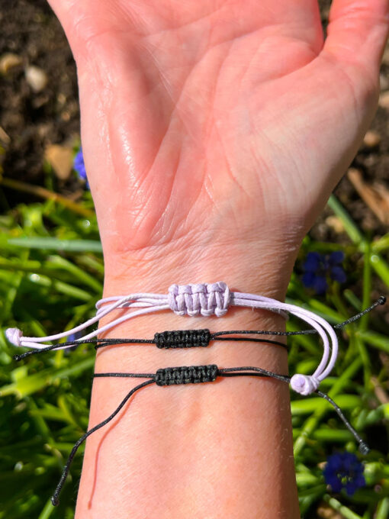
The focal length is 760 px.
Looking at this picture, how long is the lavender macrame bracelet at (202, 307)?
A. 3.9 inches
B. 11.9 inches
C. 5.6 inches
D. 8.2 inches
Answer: A
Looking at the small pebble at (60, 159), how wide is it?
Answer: 0.5 inches.
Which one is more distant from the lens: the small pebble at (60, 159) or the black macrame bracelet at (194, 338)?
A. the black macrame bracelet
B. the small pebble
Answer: B
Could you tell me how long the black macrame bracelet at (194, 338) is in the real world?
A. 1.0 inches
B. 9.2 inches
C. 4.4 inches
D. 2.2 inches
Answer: C
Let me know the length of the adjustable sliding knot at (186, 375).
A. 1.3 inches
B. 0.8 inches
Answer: B
